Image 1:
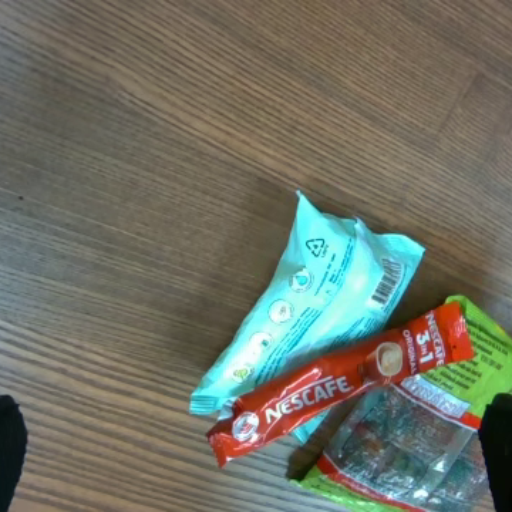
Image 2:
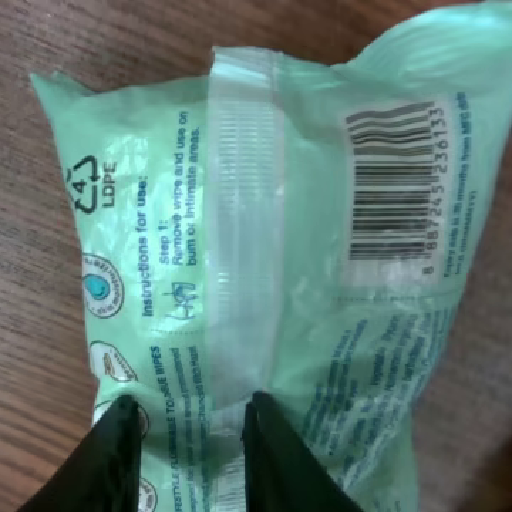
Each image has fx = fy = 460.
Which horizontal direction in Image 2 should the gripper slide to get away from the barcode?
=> Left.
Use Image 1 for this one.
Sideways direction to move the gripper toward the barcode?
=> Right.
